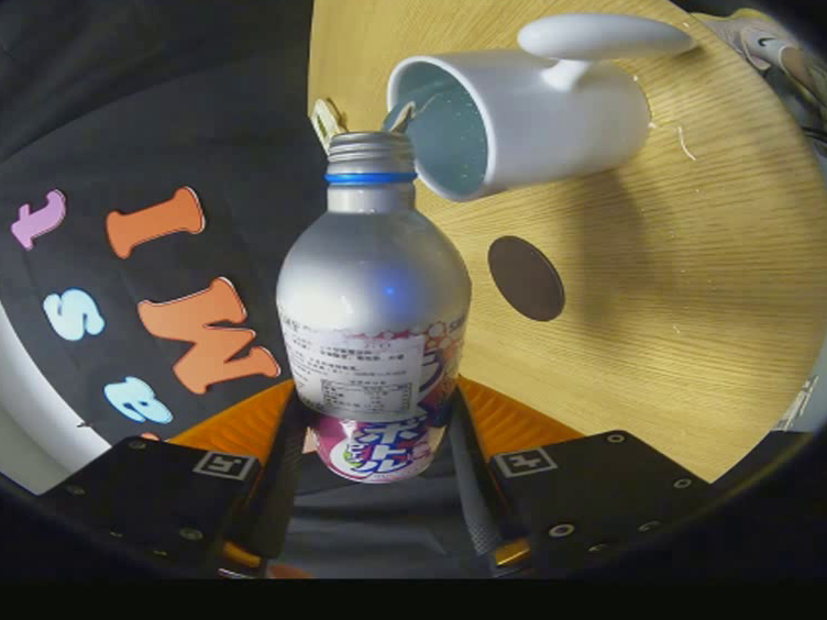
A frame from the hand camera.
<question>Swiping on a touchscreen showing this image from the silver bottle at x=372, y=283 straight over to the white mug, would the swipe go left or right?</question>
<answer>right</answer>
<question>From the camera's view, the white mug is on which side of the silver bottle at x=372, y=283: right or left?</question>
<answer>right</answer>
